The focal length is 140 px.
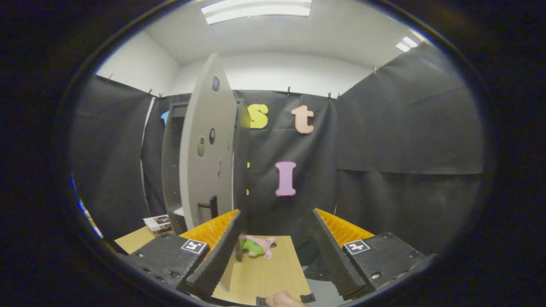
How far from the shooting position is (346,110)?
0.941 m

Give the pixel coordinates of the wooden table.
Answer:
(271, 276)

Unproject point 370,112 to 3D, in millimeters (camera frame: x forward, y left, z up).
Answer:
(685, -590, 295)

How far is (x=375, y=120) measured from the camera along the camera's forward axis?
64.9 centimetres

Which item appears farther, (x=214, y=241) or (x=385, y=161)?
(x=385, y=161)

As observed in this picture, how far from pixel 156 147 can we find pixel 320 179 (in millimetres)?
1495

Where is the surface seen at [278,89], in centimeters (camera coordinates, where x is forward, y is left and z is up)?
(116.8, -4.8, 66.9)

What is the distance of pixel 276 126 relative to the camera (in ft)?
3.518

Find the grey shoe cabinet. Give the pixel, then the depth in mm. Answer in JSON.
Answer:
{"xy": [173, 172], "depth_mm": 608}

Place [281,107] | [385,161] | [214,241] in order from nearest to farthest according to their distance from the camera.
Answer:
1. [214,241]
2. [385,161]
3. [281,107]

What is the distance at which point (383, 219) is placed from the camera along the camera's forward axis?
1.658ft

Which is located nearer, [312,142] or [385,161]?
[385,161]

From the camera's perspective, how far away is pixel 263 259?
0.565m

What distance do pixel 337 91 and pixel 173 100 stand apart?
1651 mm

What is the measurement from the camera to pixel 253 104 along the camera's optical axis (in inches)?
42.47

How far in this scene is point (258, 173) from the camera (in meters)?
1.021

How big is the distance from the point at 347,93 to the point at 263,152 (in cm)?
84.5

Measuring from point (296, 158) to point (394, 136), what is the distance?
700mm

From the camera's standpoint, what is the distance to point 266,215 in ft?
3.242
